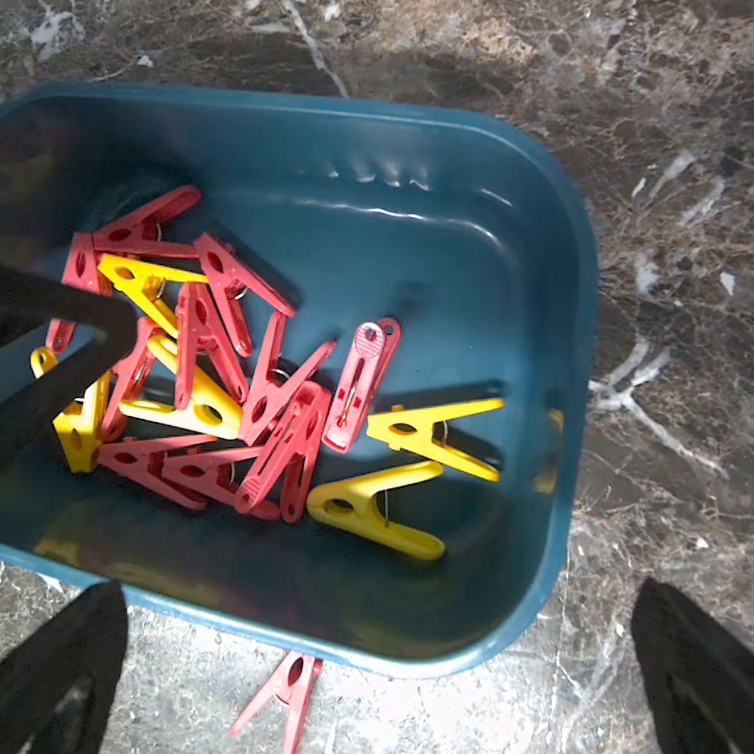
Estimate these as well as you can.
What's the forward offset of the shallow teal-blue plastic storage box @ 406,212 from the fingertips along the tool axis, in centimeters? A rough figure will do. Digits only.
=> 16
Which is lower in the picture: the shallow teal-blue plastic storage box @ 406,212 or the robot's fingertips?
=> the robot's fingertips
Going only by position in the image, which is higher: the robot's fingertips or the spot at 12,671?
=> the robot's fingertips
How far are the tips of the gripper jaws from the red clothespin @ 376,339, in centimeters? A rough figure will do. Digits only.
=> 12
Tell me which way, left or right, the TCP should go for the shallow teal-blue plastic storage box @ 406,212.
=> right
